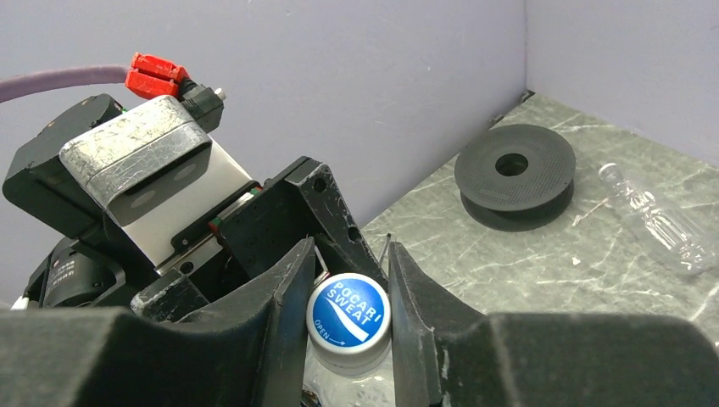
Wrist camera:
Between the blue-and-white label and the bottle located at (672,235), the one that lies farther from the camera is the bottle.
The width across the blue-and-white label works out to 0.9 inches.
